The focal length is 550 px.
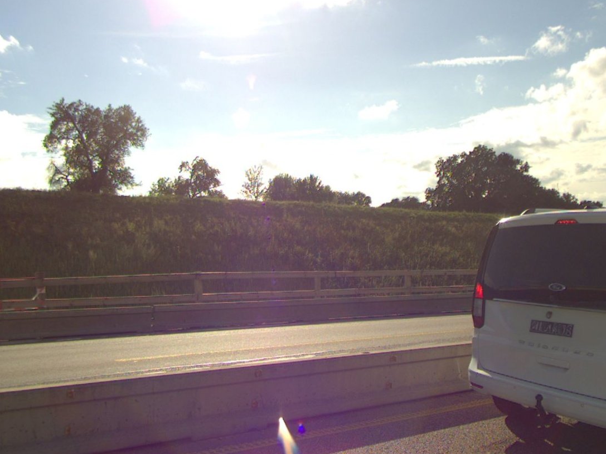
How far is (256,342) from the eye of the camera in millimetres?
8429

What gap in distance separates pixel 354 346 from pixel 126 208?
1741 inches

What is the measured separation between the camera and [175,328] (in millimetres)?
10759

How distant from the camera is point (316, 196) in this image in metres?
73.5

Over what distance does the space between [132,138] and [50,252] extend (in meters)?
27.6

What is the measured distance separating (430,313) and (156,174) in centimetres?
6597

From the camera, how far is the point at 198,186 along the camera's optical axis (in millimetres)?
65297

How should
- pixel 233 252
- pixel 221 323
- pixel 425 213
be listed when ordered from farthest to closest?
pixel 425 213 → pixel 233 252 → pixel 221 323

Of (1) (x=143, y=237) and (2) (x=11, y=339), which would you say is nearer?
(2) (x=11, y=339)

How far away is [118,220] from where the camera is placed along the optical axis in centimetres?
4669

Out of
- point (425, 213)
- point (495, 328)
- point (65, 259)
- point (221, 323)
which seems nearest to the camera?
point (495, 328)

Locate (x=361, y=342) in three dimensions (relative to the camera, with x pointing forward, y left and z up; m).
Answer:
(8.52, -0.90, -1.72)

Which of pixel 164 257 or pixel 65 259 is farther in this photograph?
pixel 164 257

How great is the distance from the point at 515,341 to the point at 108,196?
50073mm

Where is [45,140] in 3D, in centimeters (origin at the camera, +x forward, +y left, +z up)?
(6497, 3098, 1009)

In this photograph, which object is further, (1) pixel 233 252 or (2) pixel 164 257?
(1) pixel 233 252

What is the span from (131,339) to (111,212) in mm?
40701

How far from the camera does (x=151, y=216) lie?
4905 centimetres

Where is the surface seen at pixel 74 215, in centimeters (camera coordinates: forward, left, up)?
(4493, 1908, 89)

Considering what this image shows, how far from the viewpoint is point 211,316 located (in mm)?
11902

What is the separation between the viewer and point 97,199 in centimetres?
4872

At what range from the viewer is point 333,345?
8.09 meters

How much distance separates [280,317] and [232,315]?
141 centimetres
